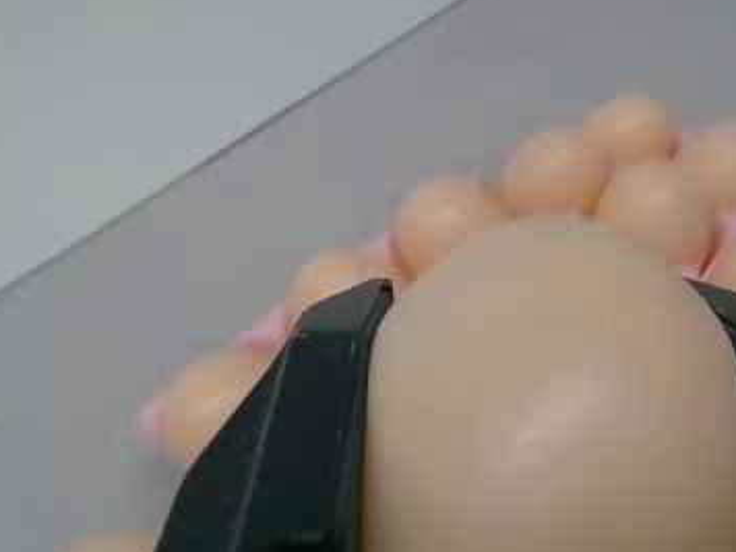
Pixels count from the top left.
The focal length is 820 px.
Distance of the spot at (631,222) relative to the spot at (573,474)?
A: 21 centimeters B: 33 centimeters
A
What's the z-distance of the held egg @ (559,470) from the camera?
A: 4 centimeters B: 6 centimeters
B
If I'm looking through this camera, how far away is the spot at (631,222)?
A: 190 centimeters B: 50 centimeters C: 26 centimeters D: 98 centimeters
C
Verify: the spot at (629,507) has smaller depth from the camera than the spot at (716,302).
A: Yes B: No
A
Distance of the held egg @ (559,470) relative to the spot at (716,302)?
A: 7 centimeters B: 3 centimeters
B
